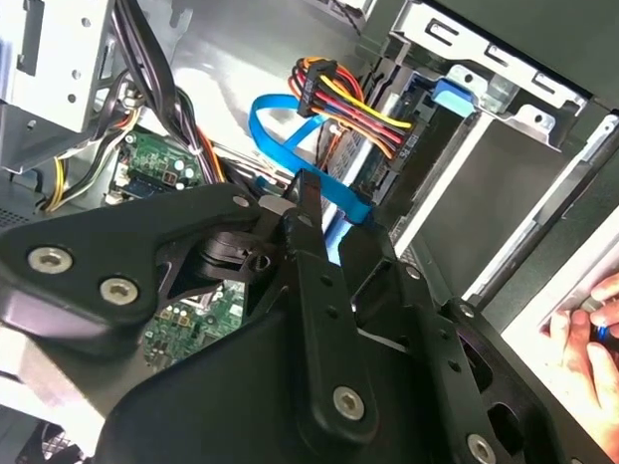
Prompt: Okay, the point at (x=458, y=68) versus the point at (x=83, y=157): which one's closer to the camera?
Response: the point at (x=458, y=68)

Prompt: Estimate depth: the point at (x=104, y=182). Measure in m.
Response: 0.342 meters

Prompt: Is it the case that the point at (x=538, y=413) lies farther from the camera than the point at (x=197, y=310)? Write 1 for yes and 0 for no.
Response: 0

